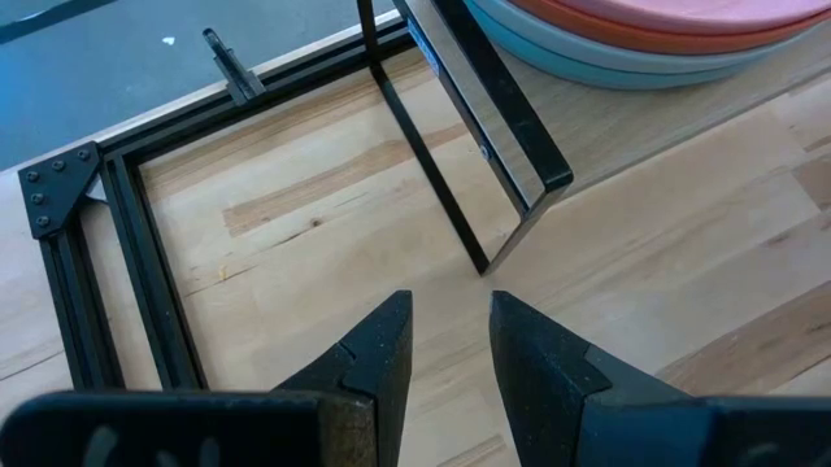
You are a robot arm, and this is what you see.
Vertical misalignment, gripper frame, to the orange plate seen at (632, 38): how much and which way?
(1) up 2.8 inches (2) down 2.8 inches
1
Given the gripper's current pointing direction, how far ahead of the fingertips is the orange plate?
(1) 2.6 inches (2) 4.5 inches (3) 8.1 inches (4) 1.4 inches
1
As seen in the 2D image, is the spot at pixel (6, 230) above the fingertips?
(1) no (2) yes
2
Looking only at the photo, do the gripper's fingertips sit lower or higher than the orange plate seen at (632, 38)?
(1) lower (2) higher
1
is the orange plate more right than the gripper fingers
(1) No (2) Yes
2
